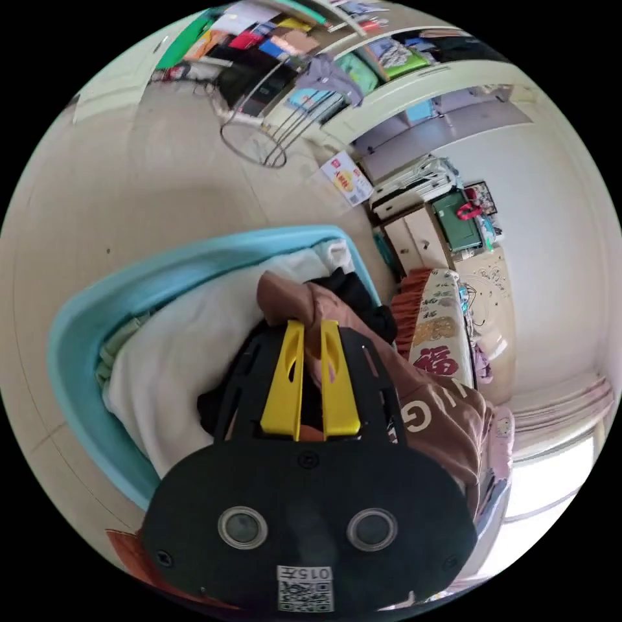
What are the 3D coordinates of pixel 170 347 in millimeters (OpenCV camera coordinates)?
(-190, 41, 195)

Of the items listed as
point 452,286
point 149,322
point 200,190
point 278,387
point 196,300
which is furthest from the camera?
point 452,286

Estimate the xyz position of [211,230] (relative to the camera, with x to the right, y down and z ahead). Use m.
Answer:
(-0.329, -0.275, 0.495)

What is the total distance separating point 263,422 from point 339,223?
1257 millimetres

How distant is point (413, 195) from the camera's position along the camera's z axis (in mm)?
1207

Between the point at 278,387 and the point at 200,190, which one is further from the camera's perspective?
the point at 200,190

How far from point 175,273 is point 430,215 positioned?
1.70m

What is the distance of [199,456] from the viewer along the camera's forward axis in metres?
0.04

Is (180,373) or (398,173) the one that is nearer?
(180,373)

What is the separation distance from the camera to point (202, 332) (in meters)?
0.23

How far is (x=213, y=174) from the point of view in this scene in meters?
0.52

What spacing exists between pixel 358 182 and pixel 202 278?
1.46 m

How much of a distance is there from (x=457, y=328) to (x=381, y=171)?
6.650 ft

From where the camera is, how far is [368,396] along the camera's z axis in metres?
0.07

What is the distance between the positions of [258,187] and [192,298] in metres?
0.71

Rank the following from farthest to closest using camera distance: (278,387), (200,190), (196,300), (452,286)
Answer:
(452,286) > (200,190) > (196,300) > (278,387)

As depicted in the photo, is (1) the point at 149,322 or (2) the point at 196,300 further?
(2) the point at 196,300

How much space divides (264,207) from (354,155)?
1889 mm

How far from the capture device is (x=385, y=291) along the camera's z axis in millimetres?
1359

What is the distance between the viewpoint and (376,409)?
2.57 inches

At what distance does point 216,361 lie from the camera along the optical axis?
224 millimetres

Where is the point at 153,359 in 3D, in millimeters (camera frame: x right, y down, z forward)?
(-204, 54, 174)

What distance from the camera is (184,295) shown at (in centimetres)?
23.7
